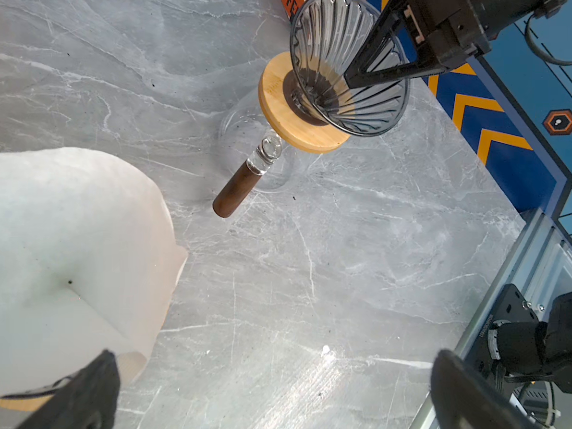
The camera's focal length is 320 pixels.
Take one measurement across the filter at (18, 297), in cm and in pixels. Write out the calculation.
Physical span: about 9.2 cm
Edges: (4, 153), (28, 393)
Span in the image = sqrt((28 - 4)^2 + (393 - 153)^2) = 241 px
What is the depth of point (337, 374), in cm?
34.4
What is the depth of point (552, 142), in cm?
57.2
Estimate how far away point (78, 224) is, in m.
0.18
